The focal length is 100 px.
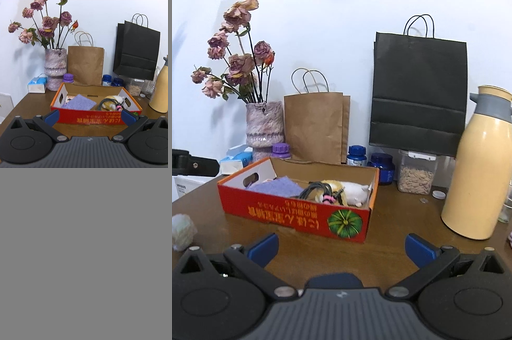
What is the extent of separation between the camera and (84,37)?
0.544 metres

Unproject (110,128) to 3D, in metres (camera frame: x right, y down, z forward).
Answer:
(0.091, 0.159, 0.307)

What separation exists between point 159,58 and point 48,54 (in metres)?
0.778

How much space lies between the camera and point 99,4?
0.454 m

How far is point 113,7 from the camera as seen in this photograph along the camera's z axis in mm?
454

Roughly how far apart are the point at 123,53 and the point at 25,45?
2.112 feet

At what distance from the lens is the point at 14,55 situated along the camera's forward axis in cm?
57.7

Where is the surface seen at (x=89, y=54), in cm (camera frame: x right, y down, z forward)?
(2.7, -15.9, 51.2)

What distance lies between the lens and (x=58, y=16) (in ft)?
1.603

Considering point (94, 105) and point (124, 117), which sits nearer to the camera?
point (124, 117)

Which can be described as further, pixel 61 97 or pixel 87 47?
pixel 87 47

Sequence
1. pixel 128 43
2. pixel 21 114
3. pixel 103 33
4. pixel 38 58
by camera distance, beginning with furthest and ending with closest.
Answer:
1. pixel 38 58
2. pixel 103 33
3. pixel 128 43
4. pixel 21 114

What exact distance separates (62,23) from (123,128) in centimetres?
49.4

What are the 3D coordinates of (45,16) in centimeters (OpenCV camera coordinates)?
(-17.1, -28.9, 31.7)

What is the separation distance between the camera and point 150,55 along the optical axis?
0.456 metres

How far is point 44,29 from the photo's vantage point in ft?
1.116

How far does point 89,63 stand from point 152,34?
42.7 cm

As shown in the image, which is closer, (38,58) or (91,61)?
(91,61)

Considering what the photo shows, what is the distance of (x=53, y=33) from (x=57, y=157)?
0.468 m

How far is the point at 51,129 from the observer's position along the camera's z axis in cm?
6.8

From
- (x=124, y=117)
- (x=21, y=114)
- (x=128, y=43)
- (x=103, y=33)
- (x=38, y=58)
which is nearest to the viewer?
(x=124, y=117)

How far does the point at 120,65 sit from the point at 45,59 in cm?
40.5

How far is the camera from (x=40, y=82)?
50.5 centimetres
